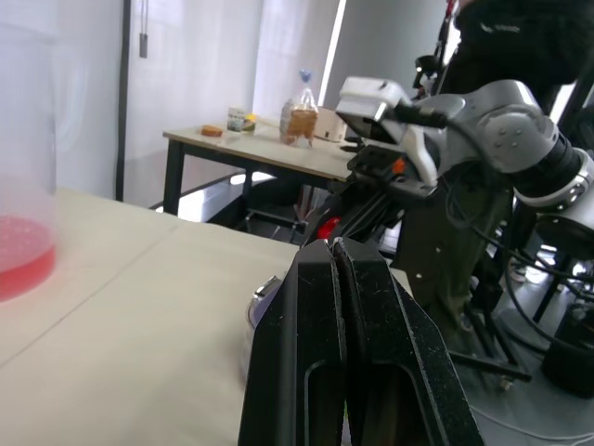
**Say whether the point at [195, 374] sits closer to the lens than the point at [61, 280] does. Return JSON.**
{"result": true}

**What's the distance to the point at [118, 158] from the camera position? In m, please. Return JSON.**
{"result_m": 1.088}

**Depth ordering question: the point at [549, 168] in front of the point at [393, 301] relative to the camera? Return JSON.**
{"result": false}

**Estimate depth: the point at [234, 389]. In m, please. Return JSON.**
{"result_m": 0.324}

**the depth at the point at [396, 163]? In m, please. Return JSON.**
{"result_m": 0.260}

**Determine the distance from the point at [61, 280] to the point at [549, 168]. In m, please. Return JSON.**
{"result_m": 0.515}

